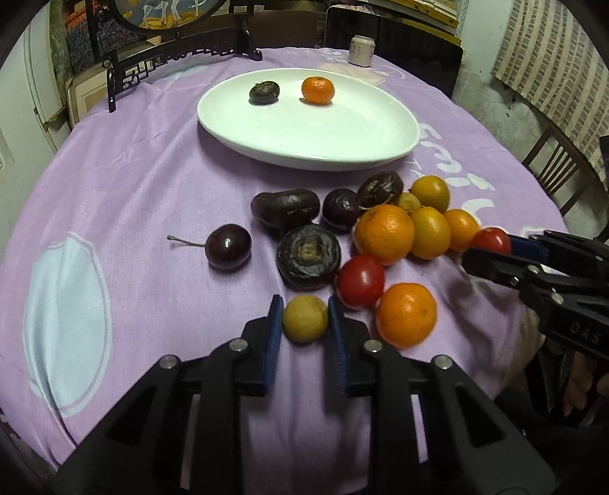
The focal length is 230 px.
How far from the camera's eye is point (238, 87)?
0.26 m

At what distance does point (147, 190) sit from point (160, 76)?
471 mm

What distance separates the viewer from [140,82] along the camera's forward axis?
13.84 inches

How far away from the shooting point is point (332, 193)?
0.530 ft

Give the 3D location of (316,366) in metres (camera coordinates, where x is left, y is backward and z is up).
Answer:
(-0.006, -0.114, -0.067)

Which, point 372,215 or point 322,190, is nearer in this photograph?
point 372,215

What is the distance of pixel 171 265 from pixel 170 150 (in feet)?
0.42

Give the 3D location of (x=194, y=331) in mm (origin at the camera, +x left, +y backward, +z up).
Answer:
(64, -118, -52)

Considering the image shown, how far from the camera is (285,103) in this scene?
0.886 ft

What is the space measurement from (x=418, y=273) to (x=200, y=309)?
14.9 cm

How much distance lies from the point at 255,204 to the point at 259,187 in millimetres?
47

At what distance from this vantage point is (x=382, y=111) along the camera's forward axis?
27.3 centimetres

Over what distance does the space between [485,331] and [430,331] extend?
0.07 metres

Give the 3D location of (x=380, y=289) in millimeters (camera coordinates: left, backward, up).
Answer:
(-42, -124, -27)

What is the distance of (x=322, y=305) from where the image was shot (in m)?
0.11

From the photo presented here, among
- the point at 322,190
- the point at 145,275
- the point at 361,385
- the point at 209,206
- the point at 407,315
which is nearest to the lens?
the point at 361,385

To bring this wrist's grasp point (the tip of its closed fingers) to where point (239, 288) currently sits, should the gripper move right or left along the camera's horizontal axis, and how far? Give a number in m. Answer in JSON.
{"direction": "left", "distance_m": 0.039}

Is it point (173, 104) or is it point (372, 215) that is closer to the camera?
point (372, 215)

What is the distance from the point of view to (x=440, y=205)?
167mm

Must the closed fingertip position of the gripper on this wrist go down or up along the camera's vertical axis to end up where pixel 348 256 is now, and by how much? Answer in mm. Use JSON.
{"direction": "up", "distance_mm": 25}

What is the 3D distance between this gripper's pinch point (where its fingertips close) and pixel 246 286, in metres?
0.04

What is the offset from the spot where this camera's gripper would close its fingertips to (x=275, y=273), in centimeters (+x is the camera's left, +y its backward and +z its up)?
(1.8, -1.3, 1.5)

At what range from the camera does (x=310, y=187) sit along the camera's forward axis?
19.1cm

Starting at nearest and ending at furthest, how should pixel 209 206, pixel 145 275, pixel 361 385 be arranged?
1. pixel 361 385
2. pixel 145 275
3. pixel 209 206

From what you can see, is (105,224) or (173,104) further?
(173,104)

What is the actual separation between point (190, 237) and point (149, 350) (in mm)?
84

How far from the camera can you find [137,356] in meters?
0.10
